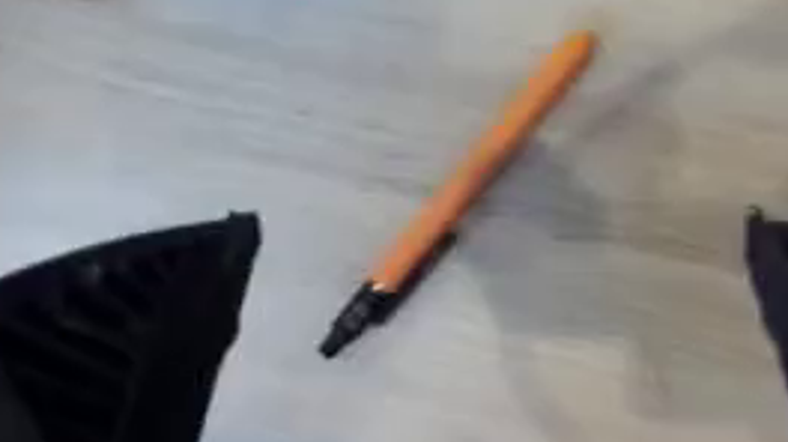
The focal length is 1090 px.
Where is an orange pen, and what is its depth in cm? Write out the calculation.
Position in the image: (425, 237)
Opposite edges: (328, 358), (588, 34)
Apparent size = sqrt((588 - 328)^2 + (358 - 34)^2) = 415 px
True size ≈ 14.5 cm
Depth = focal length * true size / apparent size = 1090 * 14.5 / 415 = 38.1 cm
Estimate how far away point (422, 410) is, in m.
0.387
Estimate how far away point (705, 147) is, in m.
0.364
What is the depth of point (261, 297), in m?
0.395
